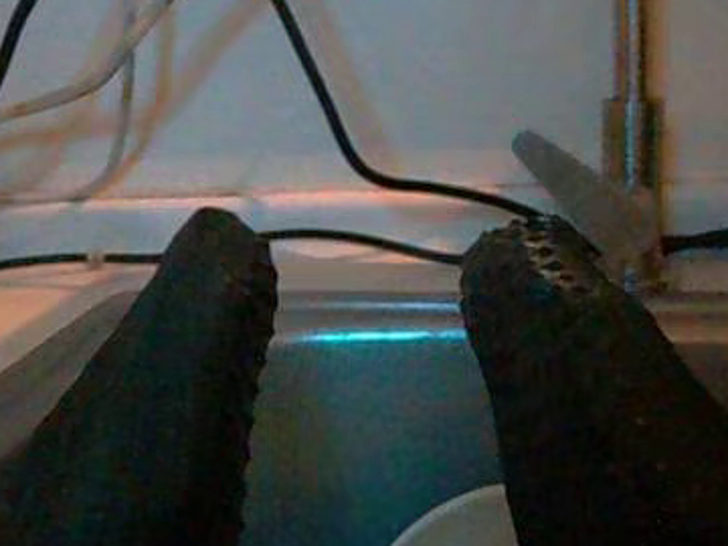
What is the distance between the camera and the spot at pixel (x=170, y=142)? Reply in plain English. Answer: The distance from the camera to the spot at pixel (x=170, y=142) is 18.7 in.
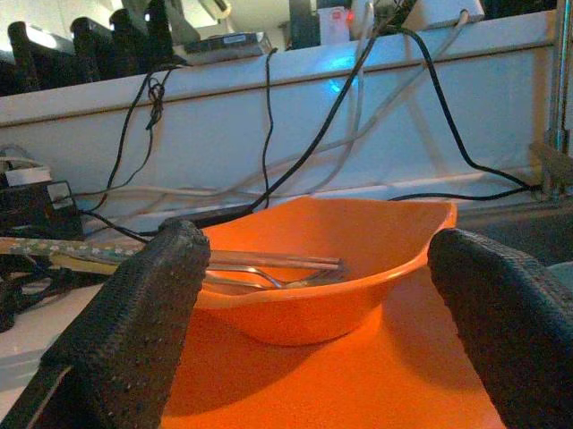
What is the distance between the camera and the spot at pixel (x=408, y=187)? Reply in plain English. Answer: The distance from the camera to the spot at pixel (x=408, y=187) is 20.8 in.
